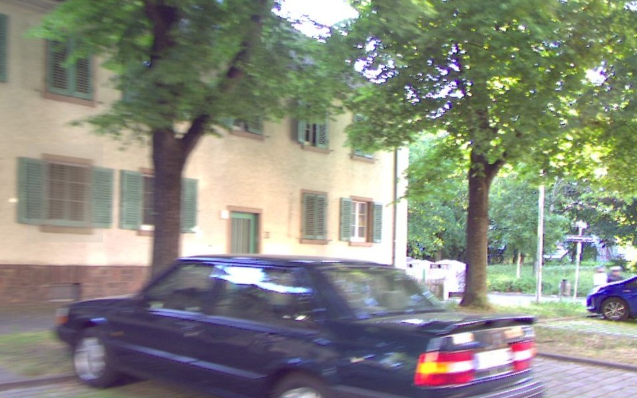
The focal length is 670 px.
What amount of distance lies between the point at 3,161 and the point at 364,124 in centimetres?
854

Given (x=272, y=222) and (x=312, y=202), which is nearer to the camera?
(x=272, y=222)

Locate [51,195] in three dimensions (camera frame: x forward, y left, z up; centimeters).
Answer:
(1413, 592, 13)

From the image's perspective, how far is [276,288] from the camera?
17.0ft

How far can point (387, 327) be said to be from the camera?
4.48m

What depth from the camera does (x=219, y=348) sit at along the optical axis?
207 inches

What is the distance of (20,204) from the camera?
13.0 meters

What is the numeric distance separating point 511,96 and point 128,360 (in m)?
12.0

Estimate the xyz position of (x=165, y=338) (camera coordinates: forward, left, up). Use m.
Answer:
(5.63, 1.33, -1.16)

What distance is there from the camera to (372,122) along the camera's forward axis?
17181 mm

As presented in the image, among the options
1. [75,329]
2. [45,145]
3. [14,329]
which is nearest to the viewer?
[75,329]

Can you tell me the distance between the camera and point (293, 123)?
66.6ft

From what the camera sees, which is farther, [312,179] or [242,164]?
[312,179]

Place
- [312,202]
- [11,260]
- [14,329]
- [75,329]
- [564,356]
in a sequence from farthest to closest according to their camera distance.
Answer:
[312,202] → [11,260] → [564,356] → [14,329] → [75,329]

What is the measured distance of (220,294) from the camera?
5461mm

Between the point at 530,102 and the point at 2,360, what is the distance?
33.3 ft

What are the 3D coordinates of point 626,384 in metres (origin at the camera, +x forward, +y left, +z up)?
(8.67, -3.59, -2.16)

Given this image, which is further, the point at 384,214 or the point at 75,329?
the point at 384,214

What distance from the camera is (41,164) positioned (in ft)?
44.1

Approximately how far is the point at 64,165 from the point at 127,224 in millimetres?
2022

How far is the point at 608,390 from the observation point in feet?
26.9

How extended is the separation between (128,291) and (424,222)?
1640 inches

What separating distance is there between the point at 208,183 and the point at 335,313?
516 inches
